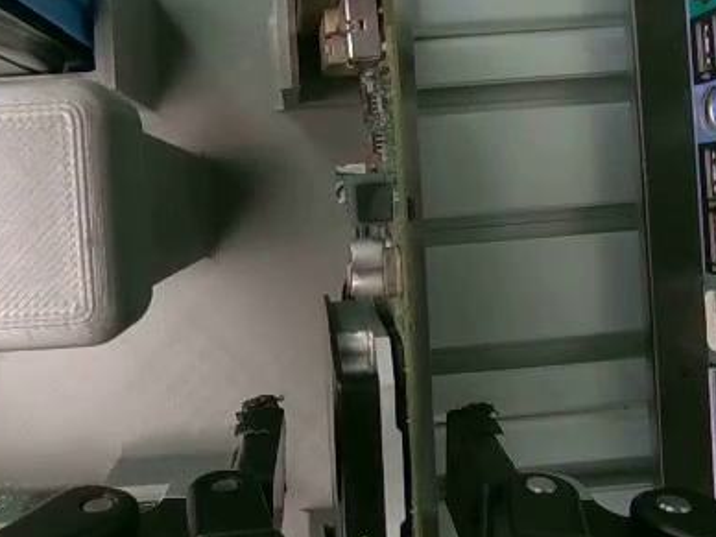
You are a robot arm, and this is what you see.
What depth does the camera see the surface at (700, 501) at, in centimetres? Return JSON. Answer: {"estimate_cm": 10.5}
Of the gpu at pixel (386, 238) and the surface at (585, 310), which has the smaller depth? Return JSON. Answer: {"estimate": "gpu at pixel (386, 238)"}
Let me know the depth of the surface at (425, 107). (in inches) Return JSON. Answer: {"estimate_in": 8.6}
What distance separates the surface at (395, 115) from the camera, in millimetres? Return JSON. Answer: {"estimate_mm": 136}
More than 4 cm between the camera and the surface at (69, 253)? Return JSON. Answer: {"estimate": true}
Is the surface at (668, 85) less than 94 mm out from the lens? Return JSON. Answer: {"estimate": false}
